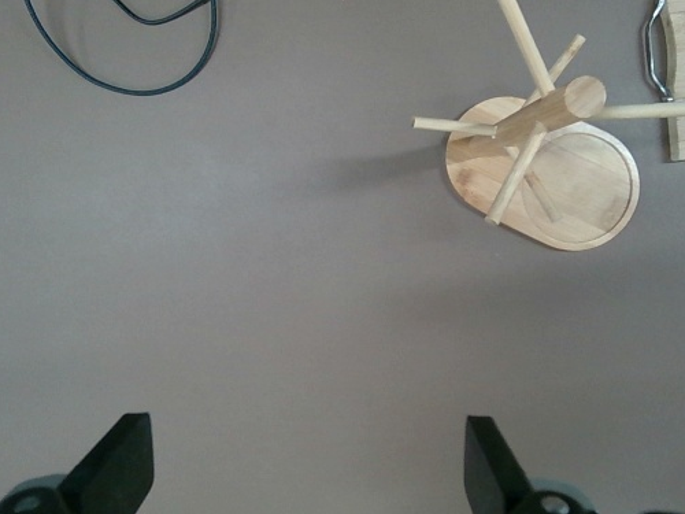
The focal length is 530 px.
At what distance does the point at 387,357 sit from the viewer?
61.7 centimetres

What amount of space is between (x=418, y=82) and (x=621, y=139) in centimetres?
23.3

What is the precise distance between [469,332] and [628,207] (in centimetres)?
22.2

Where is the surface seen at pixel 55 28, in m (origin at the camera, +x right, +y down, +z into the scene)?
(-0.325, -0.259, 0.590)

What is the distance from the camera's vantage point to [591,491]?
626mm

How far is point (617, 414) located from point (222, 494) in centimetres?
47.4

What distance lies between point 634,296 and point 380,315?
289 millimetres

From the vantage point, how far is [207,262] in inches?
24.10

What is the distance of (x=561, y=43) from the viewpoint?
22.57 inches

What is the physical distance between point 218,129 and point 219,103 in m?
0.029

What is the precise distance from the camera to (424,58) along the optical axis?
1.904ft

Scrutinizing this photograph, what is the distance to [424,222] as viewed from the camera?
0.599m

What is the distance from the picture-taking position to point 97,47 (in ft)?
1.937

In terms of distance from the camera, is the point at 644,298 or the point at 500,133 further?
the point at 644,298

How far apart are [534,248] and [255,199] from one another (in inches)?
12.63

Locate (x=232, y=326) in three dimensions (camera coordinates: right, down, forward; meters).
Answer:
(-0.128, 0.081, 0.620)

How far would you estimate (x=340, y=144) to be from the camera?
23.35 inches

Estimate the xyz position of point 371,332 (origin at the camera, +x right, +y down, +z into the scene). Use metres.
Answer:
(0.034, 0.086, 0.615)

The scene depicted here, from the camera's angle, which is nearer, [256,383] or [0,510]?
[0,510]

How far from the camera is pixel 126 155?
0.602 m

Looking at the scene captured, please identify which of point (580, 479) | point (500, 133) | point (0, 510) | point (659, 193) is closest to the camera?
point (0, 510)

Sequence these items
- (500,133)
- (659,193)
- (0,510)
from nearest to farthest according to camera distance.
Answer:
(0,510), (500,133), (659,193)
